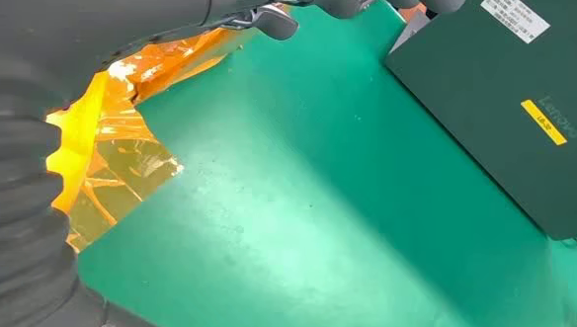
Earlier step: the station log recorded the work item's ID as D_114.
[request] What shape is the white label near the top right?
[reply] A rectangle
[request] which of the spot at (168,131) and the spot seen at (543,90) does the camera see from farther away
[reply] In this photo, of the spot at (168,131) and the spot seen at (543,90), the more distant one is the spot seen at (543,90).
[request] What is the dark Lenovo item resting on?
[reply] The dark Lenovo item is resting on the green surface.
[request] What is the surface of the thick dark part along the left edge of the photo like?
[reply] It has ridges running across it, like a bellows or ribbed sleeve.
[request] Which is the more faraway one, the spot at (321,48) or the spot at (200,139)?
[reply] Of the two, the spot at (321,48) and the spot at (200,139), the farther is the spot at (321,48).
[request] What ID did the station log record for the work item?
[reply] The station log recorded the ID D_114.
